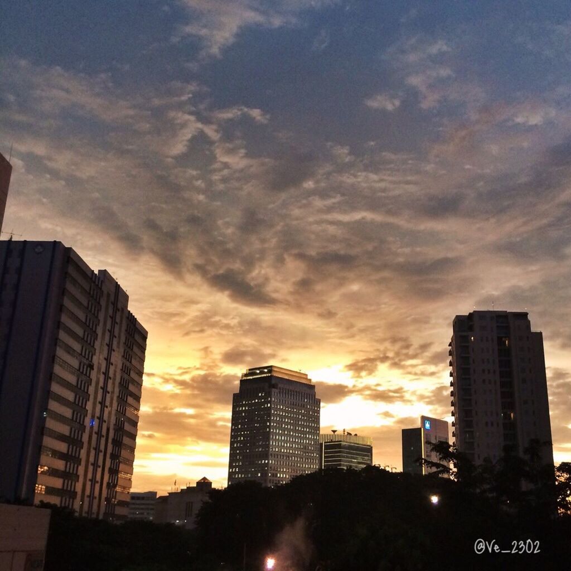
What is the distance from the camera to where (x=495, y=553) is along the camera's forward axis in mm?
56688

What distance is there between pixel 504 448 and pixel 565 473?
1117cm

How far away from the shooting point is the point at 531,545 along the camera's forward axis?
57.3 metres

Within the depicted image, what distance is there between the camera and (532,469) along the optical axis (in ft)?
226

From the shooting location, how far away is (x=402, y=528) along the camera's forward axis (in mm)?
47188

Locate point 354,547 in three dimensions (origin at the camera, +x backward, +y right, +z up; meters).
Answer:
(-42.94, 4.70, -17.92)

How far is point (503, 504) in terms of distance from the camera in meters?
66.9

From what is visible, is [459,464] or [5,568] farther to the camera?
[459,464]

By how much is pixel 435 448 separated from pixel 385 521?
17785 mm

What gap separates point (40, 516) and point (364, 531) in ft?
85.2

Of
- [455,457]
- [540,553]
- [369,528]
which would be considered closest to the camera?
[369,528]

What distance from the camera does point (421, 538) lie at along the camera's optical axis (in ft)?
147

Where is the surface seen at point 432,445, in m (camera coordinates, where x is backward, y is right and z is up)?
(-77.31, 18.14, -19.65)

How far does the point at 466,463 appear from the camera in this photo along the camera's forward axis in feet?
231

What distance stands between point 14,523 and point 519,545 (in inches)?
1695

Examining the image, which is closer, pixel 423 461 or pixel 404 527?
pixel 404 527

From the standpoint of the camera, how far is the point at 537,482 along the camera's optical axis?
225ft

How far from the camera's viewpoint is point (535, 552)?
57062 millimetres

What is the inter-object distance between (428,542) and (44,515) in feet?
99.2

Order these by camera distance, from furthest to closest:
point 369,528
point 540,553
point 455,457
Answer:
point 455,457 > point 540,553 > point 369,528

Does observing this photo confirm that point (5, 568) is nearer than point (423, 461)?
Yes

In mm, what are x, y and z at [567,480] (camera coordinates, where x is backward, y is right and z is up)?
(-66375, 29820, -20635)

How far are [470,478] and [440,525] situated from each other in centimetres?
800
